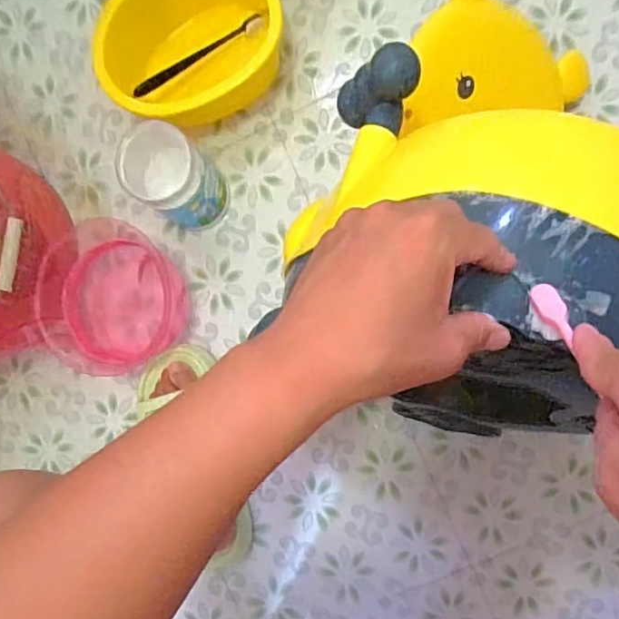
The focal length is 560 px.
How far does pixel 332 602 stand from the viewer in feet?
2.208

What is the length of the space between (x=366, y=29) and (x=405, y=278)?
61.6cm

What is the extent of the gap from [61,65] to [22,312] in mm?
347

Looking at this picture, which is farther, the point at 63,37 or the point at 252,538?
the point at 63,37

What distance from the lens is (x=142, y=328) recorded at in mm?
741

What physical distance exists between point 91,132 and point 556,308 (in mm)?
694

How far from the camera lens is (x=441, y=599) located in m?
0.651

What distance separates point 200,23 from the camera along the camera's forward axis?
29.44 inches

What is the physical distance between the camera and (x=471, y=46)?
1.907 ft

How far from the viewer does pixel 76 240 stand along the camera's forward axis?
2.510 feet

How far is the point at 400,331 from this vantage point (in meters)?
0.230

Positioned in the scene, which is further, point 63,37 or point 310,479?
point 63,37

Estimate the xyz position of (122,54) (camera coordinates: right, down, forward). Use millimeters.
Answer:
(-207, -279, 718)

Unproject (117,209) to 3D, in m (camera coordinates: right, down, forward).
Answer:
(-0.242, -0.120, 0.782)

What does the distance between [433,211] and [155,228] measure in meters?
0.597

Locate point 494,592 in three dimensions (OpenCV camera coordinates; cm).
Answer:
(23.3, 35.6, 63.7)

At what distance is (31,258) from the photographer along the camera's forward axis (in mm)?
684

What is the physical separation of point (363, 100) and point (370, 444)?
39.4 centimetres

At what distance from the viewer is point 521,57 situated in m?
0.607

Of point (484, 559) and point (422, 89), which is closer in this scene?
point (422, 89)

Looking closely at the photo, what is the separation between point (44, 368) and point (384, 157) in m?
0.554

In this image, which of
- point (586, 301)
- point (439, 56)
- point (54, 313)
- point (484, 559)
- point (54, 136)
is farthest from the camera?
point (54, 136)

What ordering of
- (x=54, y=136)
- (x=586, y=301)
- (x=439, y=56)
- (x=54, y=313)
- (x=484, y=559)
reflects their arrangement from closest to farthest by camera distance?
1. (x=586, y=301)
2. (x=439, y=56)
3. (x=484, y=559)
4. (x=54, y=313)
5. (x=54, y=136)
